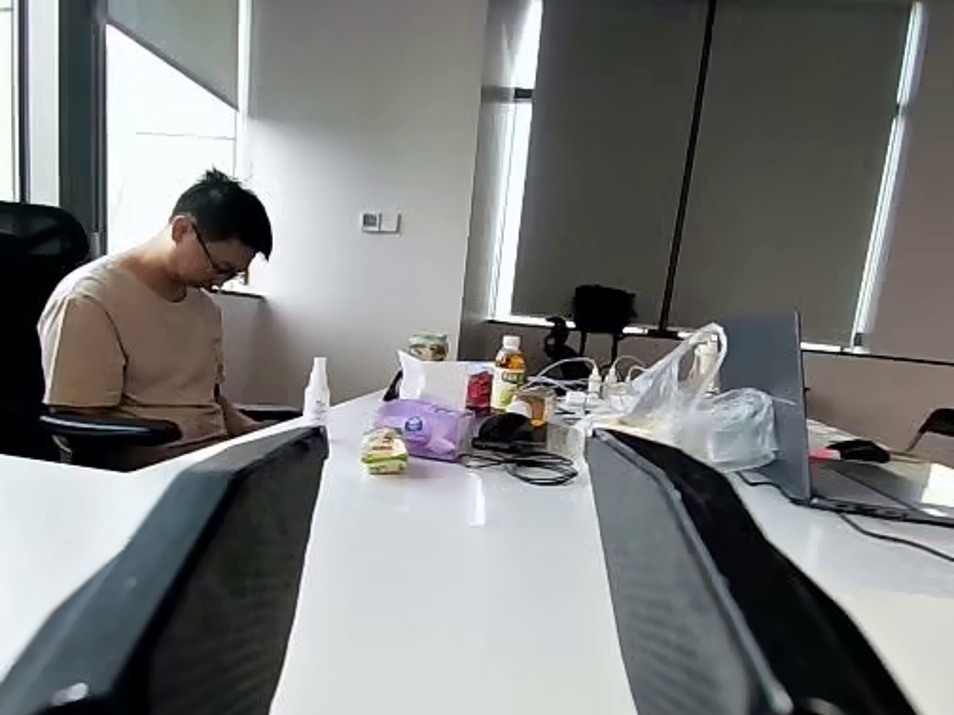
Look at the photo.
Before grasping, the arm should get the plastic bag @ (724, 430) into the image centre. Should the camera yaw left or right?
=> Right
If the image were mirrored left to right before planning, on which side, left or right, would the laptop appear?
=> Left
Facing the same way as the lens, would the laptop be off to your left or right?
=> Right
